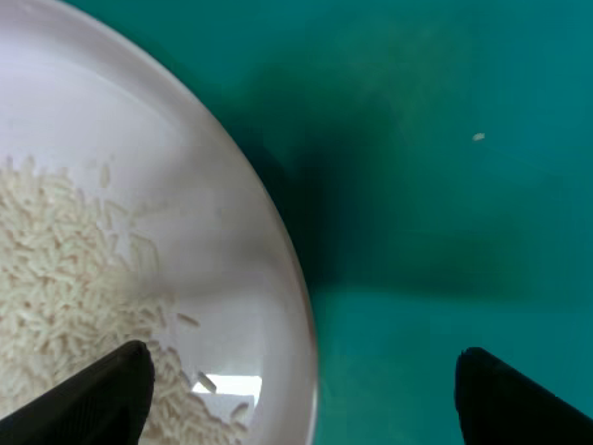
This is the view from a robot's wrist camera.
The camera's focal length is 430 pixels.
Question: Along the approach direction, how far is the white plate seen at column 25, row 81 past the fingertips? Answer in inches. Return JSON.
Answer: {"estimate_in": 1.6}

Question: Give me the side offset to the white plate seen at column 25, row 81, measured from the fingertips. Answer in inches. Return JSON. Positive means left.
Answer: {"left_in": 2.8}

